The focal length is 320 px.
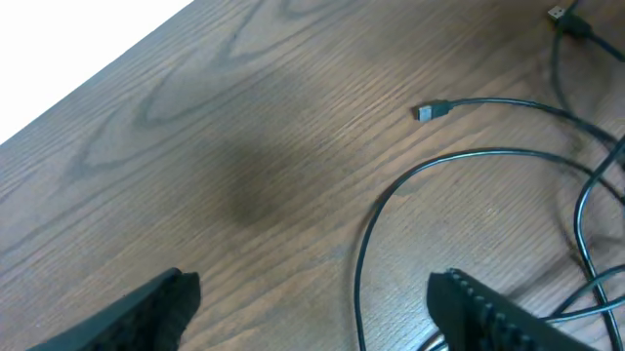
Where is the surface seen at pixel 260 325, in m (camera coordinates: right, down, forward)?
(-0.046, 0.127, 0.269)

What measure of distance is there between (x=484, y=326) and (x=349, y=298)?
20.2cm

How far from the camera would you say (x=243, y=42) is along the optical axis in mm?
358

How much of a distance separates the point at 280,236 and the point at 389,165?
11.9cm

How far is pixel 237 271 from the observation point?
11.21 inches

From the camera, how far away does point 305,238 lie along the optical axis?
0.934 ft

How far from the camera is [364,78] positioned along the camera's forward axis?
12.73 inches

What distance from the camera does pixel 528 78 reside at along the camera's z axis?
299mm

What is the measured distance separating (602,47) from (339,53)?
0.249 meters

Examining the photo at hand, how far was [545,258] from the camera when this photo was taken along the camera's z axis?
0.831 ft

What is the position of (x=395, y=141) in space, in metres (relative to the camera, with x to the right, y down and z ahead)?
(0.076, -0.032, 0.299)

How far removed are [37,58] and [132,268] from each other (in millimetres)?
241

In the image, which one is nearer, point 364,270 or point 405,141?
point 364,270

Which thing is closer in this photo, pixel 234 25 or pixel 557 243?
pixel 557 243

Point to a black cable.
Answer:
(459, 156)

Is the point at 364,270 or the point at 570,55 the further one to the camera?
the point at 570,55

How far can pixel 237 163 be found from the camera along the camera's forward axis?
0.316 metres

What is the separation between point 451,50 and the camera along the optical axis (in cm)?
31.9
